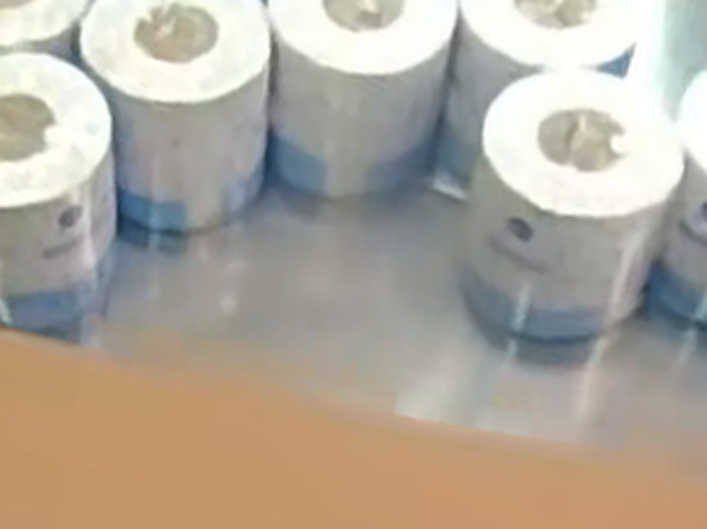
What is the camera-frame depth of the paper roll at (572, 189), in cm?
92.9
